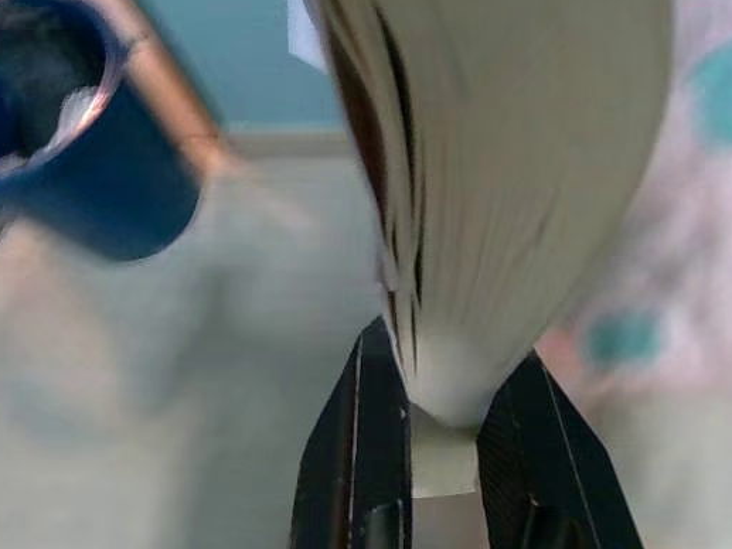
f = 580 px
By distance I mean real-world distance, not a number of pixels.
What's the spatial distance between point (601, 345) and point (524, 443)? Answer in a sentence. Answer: The Euclidean distance from point (601, 345) to point (524, 443) measures 183 millimetres.
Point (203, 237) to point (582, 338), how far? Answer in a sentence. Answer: Point (582, 338) lies at a distance from point (203, 237) of about 750 millimetres.
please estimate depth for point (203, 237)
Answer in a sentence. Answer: The camera depth at point (203, 237) is 897 millimetres.
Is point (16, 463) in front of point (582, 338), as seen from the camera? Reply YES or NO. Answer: NO
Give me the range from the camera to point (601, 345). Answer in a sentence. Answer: The camera sees point (601, 345) at a depth of 236 millimetres.
